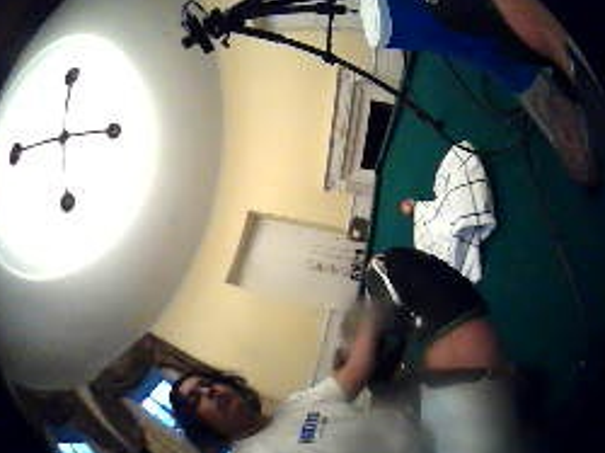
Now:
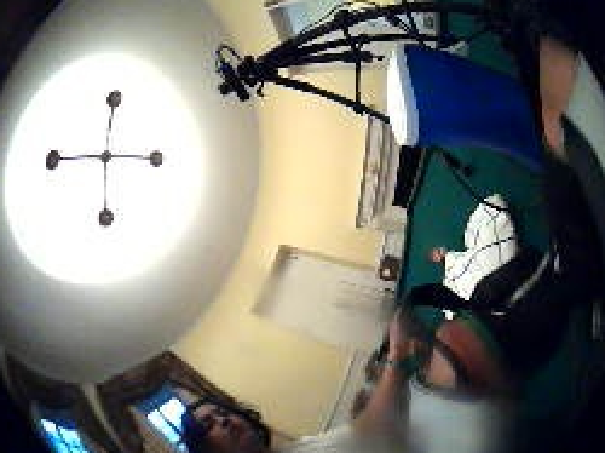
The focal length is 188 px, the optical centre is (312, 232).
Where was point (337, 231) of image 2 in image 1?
[305, 193]
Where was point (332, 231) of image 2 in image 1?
[300, 194]
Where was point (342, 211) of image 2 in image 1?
[310, 174]
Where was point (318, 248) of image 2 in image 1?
[286, 212]
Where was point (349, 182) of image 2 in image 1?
[317, 144]
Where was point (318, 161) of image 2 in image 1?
[284, 122]
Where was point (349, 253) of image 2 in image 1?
[318, 215]
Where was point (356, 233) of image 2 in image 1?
[325, 195]
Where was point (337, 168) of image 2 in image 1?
[304, 130]
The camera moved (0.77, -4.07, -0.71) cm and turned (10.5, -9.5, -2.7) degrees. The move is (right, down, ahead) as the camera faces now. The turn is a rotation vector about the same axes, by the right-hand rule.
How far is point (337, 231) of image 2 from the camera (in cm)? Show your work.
Same point in image 1: (305, 193)
Lens distortion: small
Corrected for the turn = (305, 193) rotated by (-10.5, 9.5, 2.7) degrees = (337, 228)
Parallax in y = 228 - 231 = -3 px, too small to triangulate
Depth by eye: about 357.4 cm
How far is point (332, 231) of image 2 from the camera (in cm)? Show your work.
Same point in image 1: (300, 194)
Lens distortion: small
Corrected for the turn = (300, 194) rotated by (-10.5, 9.5, 2.7) degrees = (332, 229)
Parallax in y = 229 - 231 = -2 px, too small to triangulate
Depth by eye: about 360.6 cm
